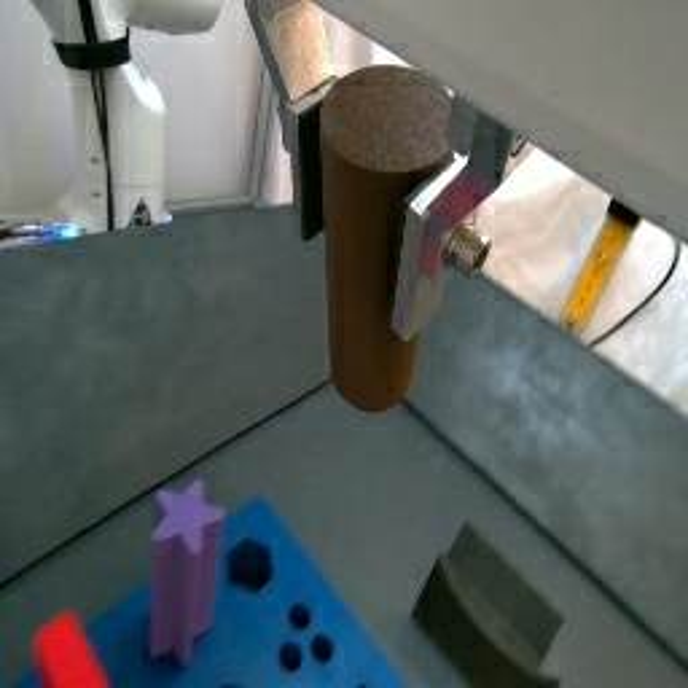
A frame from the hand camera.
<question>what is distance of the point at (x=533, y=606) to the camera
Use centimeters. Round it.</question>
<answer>Around 45 cm</answer>
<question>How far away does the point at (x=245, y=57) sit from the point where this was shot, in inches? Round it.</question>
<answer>Around 38 in</answer>
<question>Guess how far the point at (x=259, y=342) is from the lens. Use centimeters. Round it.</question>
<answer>Around 56 cm</answer>
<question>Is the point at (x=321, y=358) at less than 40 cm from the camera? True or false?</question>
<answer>False</answer>
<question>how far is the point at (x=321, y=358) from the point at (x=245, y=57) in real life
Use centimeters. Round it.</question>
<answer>Around 64 cm</answer>
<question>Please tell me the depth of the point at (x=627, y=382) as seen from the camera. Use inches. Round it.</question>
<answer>Around 23 in</answer>
